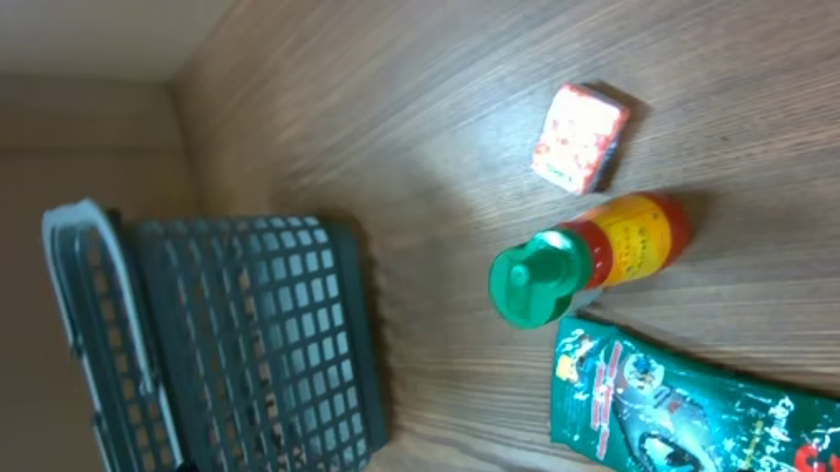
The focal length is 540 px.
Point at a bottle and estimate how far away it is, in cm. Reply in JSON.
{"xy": [608, 248], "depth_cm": 31.8}
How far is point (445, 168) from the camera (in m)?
0.553
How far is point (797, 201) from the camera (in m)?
0.352
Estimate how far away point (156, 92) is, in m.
0.927
